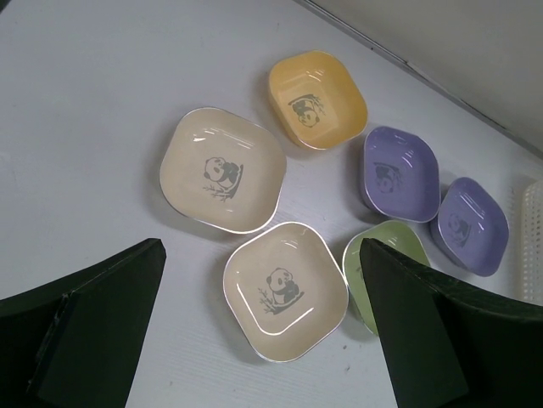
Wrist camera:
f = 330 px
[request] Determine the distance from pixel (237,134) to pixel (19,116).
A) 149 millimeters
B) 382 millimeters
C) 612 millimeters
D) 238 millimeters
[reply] D) 238 millimeters
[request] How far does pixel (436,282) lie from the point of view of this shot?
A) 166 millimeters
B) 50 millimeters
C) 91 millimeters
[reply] C) 91 millimeters
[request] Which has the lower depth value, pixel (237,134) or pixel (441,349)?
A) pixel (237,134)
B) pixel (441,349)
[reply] B) pixel (441,349)
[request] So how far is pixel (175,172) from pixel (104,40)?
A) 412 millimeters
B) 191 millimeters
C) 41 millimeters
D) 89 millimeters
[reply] B) 191 millimeters
